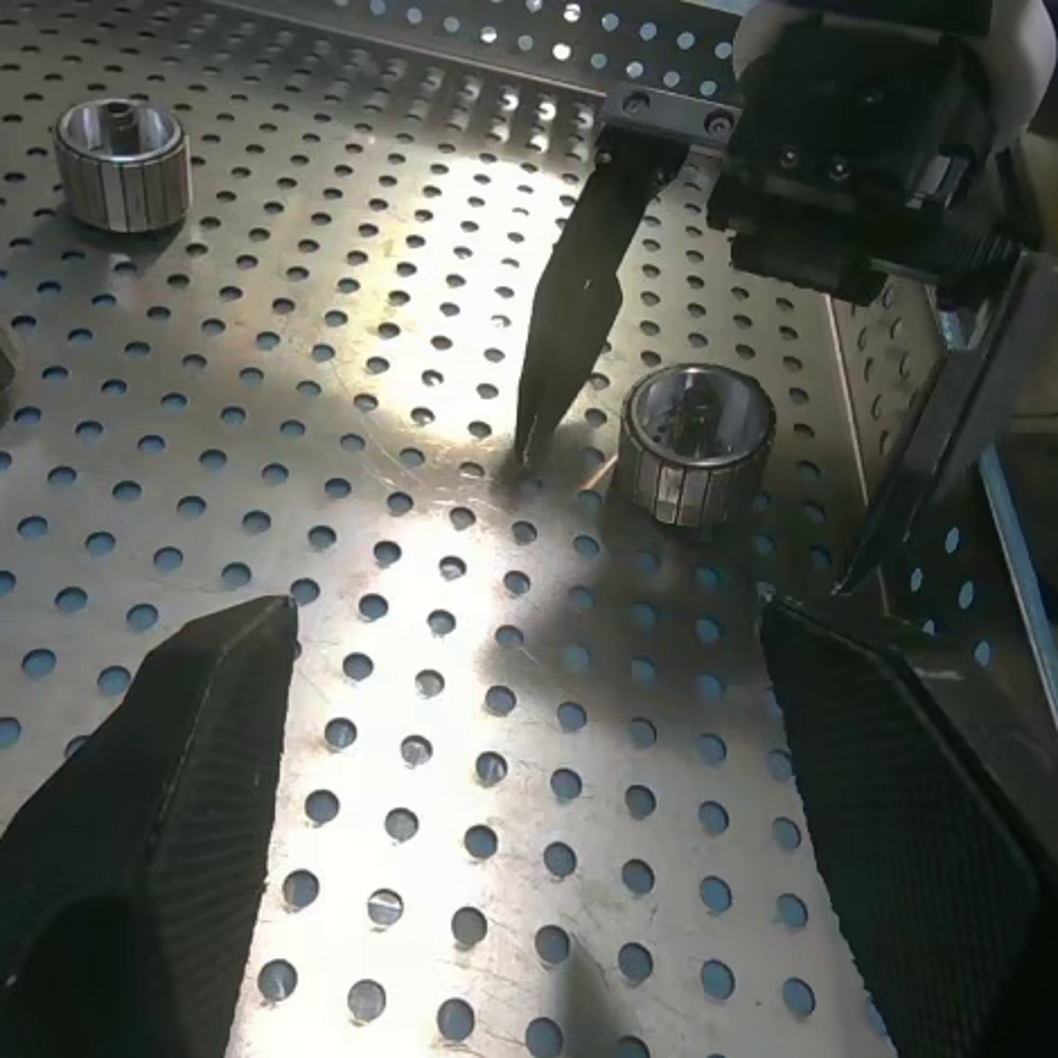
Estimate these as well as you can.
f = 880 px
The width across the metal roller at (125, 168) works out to 3.4 centimeters.
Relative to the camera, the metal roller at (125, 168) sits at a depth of 23.1 centimeters.
